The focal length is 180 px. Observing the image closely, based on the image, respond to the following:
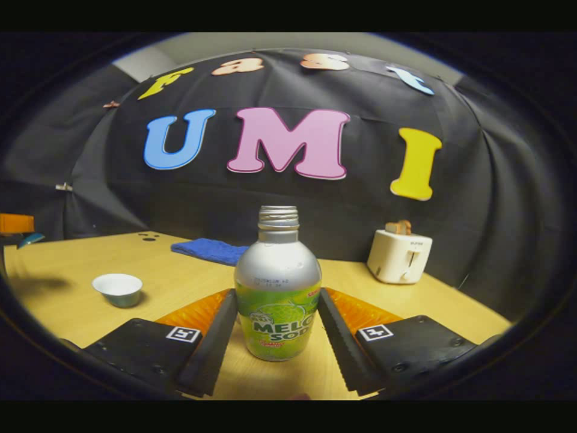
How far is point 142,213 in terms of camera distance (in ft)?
1.986

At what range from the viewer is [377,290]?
0.350 metres

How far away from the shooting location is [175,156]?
0.510m

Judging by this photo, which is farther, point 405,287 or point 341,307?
point 405,287

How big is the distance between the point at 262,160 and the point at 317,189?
19.0 cm

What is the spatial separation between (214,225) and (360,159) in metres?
0.535

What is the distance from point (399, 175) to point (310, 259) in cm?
54.1

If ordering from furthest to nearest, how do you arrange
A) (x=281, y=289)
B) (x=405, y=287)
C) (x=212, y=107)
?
(x=212, y=107) > (x=405, y=287) > (x=281, y=289)

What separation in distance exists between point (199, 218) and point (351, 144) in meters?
0.577

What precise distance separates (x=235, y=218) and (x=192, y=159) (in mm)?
281

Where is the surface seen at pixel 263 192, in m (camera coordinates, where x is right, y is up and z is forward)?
(-0.075, 0.084, 0.547)

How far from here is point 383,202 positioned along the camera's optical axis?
519 mm

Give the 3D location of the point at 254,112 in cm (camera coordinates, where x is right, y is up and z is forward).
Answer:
(-9.8, 37.8, 47.4)

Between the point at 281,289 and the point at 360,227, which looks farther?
the point at 360,227

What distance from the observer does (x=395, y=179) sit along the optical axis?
493 mm

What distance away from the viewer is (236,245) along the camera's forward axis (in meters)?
0.603

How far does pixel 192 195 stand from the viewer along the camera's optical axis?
0.565 m

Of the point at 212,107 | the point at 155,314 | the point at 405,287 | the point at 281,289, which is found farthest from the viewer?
the point at 212,107

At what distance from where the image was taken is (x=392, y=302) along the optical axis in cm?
28.5

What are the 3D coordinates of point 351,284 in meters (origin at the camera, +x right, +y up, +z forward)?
(0.155, -0.179, 0.387)

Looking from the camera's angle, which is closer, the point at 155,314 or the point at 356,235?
the point at 155,314

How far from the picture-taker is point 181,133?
0.489 metres

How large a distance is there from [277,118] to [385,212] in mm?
473
